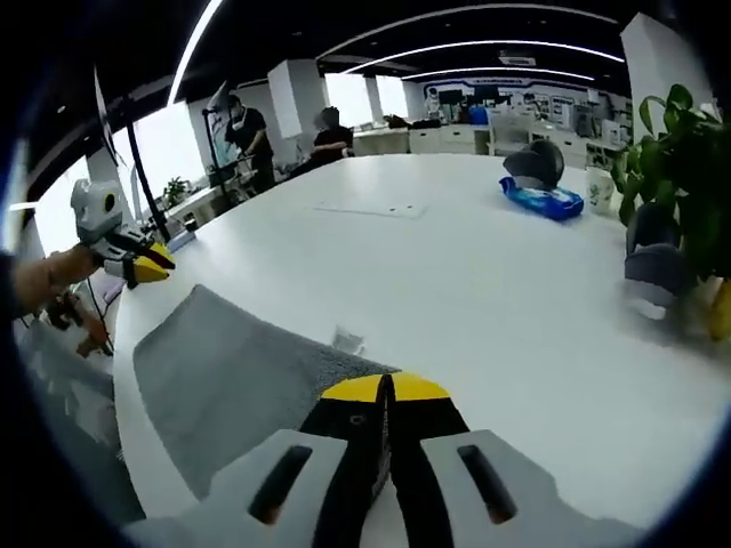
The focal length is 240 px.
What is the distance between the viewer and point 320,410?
0.07m

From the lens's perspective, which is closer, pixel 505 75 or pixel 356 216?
pixel 356 216

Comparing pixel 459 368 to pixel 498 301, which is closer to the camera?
pixel 459 368

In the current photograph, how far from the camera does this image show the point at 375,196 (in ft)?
1.74

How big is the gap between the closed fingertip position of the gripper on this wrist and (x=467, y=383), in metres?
0.07

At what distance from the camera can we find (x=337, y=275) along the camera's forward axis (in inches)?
11.73

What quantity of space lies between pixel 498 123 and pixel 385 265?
2509mm

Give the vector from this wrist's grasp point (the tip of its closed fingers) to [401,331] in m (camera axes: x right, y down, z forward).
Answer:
(0.009, 0.004, 0.081)

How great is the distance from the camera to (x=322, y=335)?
22.0cm

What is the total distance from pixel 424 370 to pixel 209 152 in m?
5.00

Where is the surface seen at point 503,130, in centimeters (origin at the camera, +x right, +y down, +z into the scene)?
(126.9, -138.0, 195.4)

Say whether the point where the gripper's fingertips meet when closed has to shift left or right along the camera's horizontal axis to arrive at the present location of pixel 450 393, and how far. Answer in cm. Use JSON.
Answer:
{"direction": "right", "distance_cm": 4.0}

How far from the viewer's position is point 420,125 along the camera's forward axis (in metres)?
2.50

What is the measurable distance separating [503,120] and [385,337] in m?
2.62

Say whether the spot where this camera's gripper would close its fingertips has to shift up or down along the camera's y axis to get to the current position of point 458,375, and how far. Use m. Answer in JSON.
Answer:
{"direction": "down", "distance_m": 0.028}

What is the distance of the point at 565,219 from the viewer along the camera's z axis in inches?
12.57

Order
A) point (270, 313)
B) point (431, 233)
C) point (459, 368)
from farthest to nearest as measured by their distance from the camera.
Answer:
point (431, 233), point (270, 313), point (459, 368)

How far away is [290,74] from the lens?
305.4cm

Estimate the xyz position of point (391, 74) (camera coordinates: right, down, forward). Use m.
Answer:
(0.342, -5.432, 5.292)

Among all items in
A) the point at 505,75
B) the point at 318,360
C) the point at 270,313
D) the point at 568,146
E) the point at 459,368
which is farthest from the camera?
the point at 505,75

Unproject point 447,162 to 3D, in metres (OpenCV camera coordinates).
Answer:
(0.226, -0.342, 0.730)

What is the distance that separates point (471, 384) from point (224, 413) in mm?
209

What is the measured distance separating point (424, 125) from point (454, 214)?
266.1cm

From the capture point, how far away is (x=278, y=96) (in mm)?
3397

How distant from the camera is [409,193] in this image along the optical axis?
514 millimetres

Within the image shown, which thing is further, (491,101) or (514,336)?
(491,101)

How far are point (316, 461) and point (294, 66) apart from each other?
4942 mm
